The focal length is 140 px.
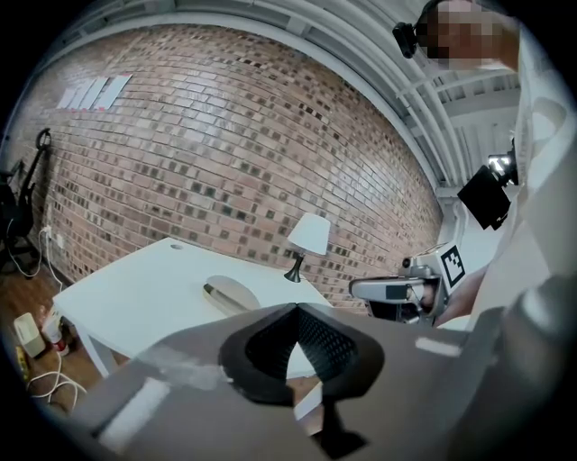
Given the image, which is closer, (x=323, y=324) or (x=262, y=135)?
(x=323, y=324)

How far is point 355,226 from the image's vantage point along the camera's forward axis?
92.7 centimetres

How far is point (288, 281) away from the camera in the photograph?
2.164 ft

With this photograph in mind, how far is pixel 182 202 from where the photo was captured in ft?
1.813

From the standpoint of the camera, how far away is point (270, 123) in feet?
2.048

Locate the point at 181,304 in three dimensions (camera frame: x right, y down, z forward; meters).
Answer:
(-0.263, 0.176, 0.254)

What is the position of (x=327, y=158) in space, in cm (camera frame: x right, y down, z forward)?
(23.1, -46.5, 77.1)

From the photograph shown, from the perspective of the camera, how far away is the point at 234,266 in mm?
587

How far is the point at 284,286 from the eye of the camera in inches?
23.18

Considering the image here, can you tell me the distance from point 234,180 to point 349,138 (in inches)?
32.34

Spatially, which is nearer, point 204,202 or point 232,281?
point 232,281

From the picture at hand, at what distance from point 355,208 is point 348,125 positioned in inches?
24.10

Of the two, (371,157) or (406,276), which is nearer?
(406,276)

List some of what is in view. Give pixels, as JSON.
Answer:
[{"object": "case", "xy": [230, 293]}]

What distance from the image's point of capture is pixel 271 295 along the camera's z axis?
1.576ft

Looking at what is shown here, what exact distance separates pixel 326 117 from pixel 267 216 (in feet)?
2.511

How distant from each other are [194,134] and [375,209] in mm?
1285

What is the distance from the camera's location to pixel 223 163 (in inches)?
23.18
